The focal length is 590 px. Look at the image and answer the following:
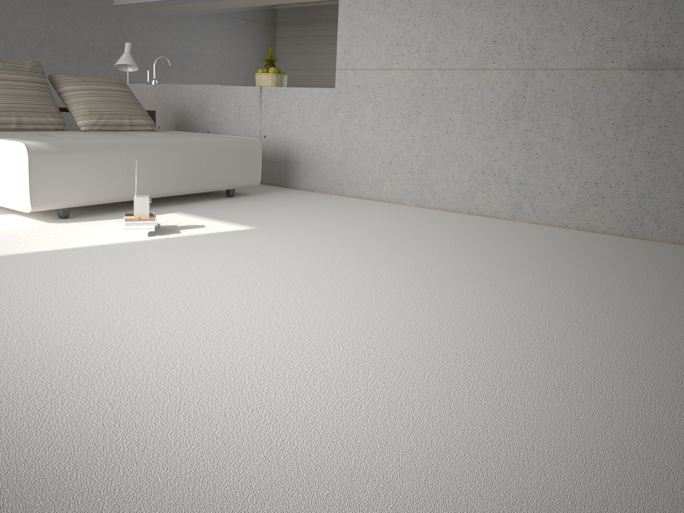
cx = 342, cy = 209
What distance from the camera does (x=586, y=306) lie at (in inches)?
103

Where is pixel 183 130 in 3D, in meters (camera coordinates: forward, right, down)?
(6.87, -1.85, -0.92)

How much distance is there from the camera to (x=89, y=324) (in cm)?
214

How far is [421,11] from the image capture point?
5.00m

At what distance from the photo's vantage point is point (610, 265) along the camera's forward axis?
339 centimetres

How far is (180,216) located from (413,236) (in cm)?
169

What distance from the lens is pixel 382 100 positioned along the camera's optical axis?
531 centimetres

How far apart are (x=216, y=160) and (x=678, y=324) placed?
3.60 meters

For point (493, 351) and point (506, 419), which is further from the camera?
point (493, 351)

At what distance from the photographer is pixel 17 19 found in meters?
7.29

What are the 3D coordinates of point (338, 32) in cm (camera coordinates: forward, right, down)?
(550, -3, -165)

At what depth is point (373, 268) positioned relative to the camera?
10.1ft

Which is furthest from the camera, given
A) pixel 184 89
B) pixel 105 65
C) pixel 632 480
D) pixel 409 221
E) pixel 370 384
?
pixel 105 65

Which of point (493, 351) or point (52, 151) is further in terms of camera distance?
point (52, 151)

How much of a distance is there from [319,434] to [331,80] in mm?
9502

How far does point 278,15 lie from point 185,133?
6073 millimetres

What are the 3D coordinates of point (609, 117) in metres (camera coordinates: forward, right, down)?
(4.26, 1.93, -0.66)

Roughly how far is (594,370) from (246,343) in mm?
1170

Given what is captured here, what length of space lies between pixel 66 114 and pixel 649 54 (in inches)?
276

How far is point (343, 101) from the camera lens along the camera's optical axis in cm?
555

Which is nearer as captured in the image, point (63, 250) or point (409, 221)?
point (63, 250)

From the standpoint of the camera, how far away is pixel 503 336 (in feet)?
7.27

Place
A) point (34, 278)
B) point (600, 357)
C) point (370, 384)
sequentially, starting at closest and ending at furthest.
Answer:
point (370, 384) < point (600, 357) < point (34, 278)
